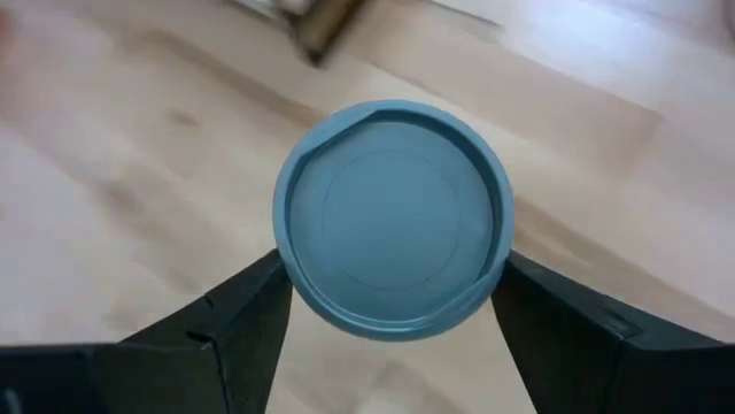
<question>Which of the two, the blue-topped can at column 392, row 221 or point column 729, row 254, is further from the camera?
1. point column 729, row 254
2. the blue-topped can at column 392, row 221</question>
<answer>1</answer>
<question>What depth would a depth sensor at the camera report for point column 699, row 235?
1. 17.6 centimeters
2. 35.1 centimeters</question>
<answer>1</answer>
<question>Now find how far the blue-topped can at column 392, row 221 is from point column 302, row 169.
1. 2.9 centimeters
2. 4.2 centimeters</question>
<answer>1</answer>
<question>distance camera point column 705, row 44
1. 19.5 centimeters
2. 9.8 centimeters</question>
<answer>1</answer>
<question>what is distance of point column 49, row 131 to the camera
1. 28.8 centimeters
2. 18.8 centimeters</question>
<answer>1</answer>
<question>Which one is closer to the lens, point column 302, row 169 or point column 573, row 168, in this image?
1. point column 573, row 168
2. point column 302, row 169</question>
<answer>2</answer>
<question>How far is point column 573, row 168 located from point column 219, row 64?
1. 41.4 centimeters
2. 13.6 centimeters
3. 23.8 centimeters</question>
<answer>3</answer>
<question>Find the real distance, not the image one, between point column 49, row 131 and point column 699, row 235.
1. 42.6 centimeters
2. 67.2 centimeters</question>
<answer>1</answer>
